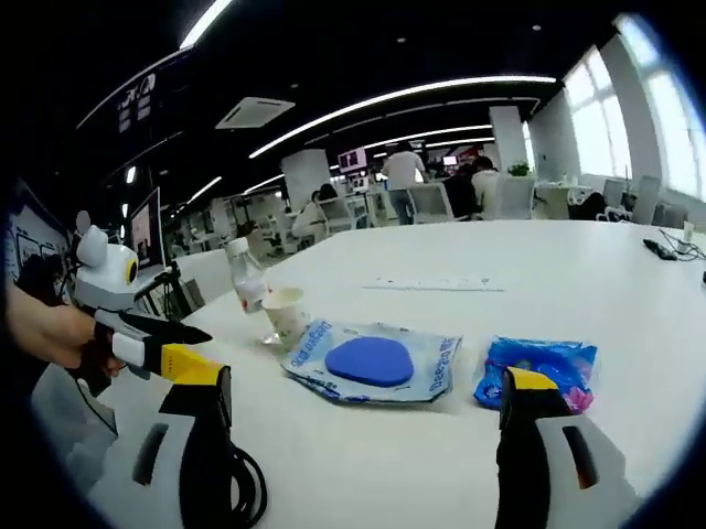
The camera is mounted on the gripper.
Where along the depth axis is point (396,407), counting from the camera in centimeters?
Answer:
around 20.6 cm
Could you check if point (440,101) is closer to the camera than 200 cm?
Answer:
nope
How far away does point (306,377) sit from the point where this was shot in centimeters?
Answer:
around 25.3 cm
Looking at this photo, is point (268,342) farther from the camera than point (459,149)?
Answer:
nope
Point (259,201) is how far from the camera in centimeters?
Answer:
around 500.3 cm
